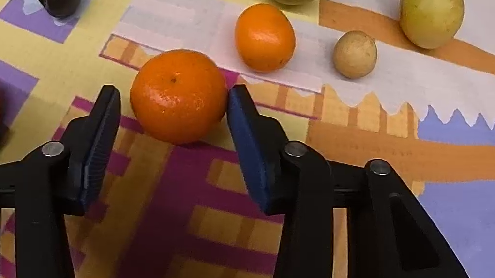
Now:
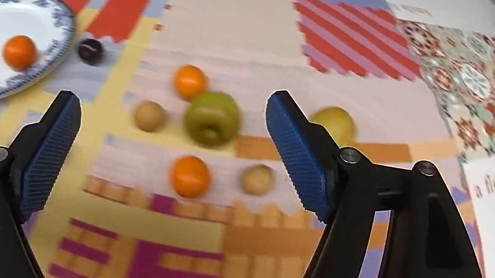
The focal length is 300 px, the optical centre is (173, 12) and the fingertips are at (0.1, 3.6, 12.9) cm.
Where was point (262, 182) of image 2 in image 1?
[366, 53]
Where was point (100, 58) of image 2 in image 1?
out of view
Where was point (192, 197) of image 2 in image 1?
[265, 70]
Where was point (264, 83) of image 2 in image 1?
out of view
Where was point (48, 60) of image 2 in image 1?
out of view
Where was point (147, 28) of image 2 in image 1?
out of view
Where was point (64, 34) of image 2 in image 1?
out of view
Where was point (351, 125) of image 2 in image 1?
out of view
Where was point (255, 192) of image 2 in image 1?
[350, 73]
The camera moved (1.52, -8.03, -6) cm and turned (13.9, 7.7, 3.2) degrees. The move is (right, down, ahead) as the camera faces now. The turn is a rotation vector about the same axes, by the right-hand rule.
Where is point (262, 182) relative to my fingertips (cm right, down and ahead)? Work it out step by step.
Same point in image 1: (366, 53)
Lens distortion: too large to triangulate
Depth by eye ≈ 19.3 cm
Right of the camera ≈ 6.7 cm
Down from the camera ≈ 12.9 cm
Offset = (right, down, depth) − fingertips = (6.7, 12.9, 19.3) − (0.1, 3.6, 12.9) = (6.6, 9.3, 6.4) cm
Between the fingers? no
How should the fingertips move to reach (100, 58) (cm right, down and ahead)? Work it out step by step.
Same point in image 1: out of view, so can't triangulate
Depth by eye ≈ 33.2 cm
Right of the camera ≈ -8.3 cm
Down from the camera ≈ 5.2 cm
Offset = (right, down, depth) − fingertips = (-8.3, 5.2, 33.2) − (0.1, 3.6, 12.9) = (-8.4, 1.6, 20.3) cm
Between the fingers? no
